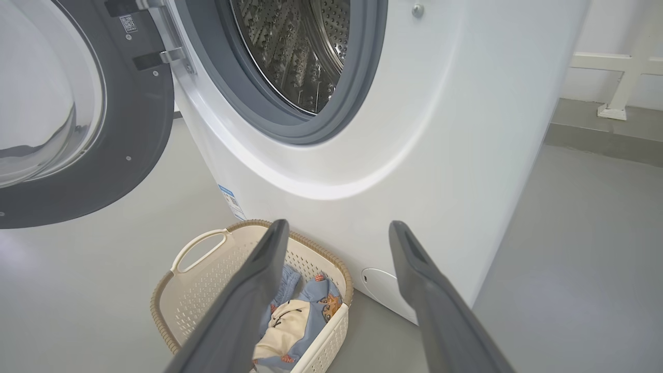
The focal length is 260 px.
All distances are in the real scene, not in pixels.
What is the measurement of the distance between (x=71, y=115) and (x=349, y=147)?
42.4 centimetres

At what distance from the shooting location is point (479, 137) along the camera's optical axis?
0.19 metres

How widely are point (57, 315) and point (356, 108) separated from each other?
797 millimetres

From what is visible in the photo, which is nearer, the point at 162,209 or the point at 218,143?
the point at 218,143

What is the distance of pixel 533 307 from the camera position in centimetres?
43.7

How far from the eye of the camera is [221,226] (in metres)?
0.72

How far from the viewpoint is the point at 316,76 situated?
61.6cm

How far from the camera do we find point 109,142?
0.40 metres

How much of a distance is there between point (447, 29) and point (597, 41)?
3.303 ft

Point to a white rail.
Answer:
[617, 67]

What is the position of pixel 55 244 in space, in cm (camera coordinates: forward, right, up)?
(76.1, -86.5, -11.8)

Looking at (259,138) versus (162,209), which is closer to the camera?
(259,138)

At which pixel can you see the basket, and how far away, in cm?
(206, 290), 48.6 cm

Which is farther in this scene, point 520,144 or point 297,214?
point 297,214

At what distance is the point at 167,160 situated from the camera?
1144 mm

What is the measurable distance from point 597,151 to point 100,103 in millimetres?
1224

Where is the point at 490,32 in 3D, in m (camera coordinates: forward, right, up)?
(0.150, 0.098, 0.107)

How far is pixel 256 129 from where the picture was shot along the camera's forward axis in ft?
1.37

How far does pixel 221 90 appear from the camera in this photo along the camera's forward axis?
0.41 meters
